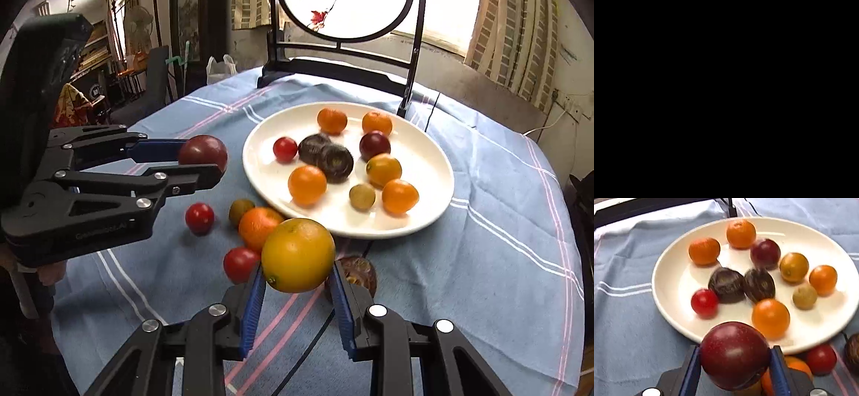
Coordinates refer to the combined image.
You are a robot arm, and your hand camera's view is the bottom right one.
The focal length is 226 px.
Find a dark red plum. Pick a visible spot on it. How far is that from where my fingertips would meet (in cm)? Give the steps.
Where the fingertips would meet: pixel (733, 355), depth: about 13.1 cm
Dark red plum: pixel (734, 354), depth: about 10.4 cm
Ahead = object depth - fingertip depth = 10.4 - 13.1 = -2.7 cm
Right of the fingertips: about 0.0 cm
Down from the fingertips: about -0.7 cm
Total distance = sqrt(ahead^2 + right^2 + down^2) = sqrt((-2.7)^2 + 0.0^2 + (-0.7)^2) = 2.8 cm
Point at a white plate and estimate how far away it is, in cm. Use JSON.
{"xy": [829, 251], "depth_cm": 30.3}
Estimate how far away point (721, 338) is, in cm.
10.9
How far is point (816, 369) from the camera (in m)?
0.187
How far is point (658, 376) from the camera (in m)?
0.200
